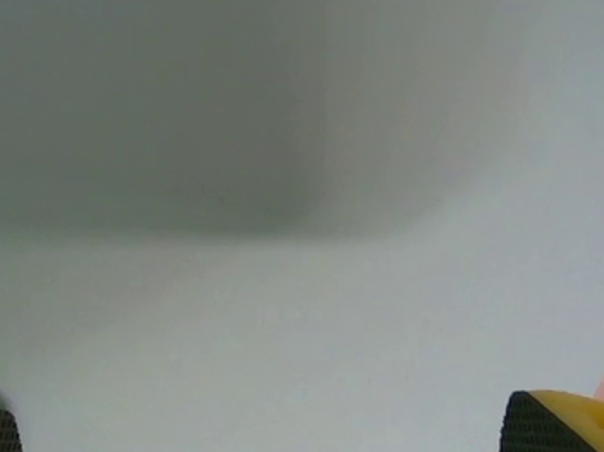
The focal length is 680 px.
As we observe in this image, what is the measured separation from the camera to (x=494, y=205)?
131 mm

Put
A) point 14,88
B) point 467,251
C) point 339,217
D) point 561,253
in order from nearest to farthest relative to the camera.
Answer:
1. point 14,88
2. point 339,217
3. point 467,251
4. point 561,253

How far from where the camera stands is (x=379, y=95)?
3.97 inches

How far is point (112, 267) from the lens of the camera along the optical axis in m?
0.09

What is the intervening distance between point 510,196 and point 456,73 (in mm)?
34

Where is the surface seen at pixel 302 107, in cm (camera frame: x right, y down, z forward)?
(0.0, -1.7, 9.4)

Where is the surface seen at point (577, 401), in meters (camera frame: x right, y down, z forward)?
(0.034, 0.022, 0.089)

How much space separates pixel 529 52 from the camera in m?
0.12

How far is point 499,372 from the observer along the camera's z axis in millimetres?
163

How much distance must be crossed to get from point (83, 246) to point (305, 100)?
0.04m

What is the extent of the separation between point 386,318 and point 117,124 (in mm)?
68

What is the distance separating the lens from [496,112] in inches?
4.67

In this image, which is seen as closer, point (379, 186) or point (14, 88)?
point (14, 88)

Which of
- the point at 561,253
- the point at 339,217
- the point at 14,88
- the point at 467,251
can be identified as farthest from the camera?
the point at 561,253

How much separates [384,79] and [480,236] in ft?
0.15

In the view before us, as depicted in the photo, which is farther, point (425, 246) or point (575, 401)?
point (425, 246)

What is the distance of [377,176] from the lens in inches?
4.28

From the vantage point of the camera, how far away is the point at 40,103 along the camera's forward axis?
0.07 metres

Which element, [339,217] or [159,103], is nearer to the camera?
[159,103]

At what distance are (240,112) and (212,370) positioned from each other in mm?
43

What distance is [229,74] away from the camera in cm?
8.4

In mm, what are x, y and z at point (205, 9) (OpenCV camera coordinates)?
(-11, -26, 78)

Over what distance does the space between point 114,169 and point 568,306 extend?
12.5 cm
